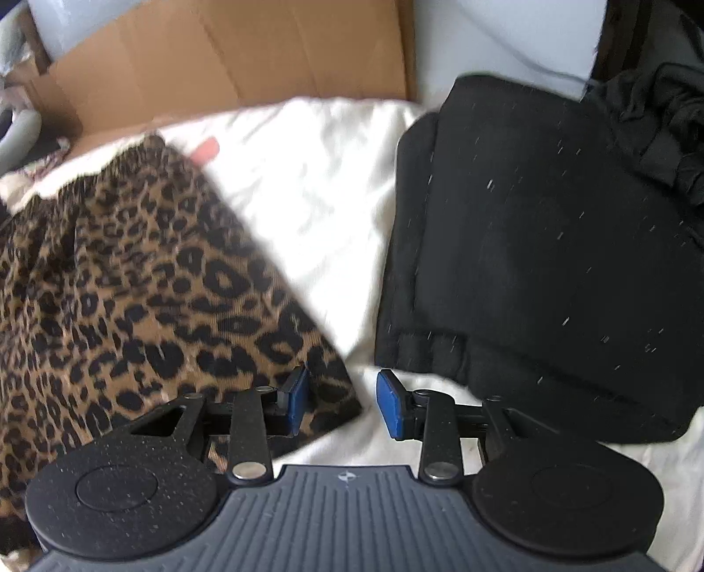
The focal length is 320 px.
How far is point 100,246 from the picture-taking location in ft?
0.779

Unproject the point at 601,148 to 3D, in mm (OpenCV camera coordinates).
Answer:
(233, -141, 209)

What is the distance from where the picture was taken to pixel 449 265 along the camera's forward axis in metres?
0.176

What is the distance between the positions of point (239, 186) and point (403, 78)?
20.3 cm

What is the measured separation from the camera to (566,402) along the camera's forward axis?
13.7 cm

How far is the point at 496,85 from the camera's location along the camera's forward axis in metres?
0.254

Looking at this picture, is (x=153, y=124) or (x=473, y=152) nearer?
(x=473, y=152)

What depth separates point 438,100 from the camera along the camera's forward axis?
1.003 feet

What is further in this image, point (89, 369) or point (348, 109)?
point (348, 109)

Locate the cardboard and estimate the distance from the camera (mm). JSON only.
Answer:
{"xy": [228, 61], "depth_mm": 309}

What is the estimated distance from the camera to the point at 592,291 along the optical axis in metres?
0.153

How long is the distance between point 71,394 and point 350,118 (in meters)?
0.343

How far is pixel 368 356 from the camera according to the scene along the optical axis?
182 mm

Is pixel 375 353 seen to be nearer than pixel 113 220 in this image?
Yes

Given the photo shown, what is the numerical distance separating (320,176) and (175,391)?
194mm

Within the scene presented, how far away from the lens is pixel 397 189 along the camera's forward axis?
0.736ft

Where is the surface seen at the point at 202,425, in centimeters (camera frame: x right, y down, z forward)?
(-3.8, 3.3, 7.8)

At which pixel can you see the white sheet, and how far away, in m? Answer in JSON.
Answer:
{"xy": [316, 206], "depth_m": 0.240}

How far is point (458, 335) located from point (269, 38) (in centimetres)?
35.6
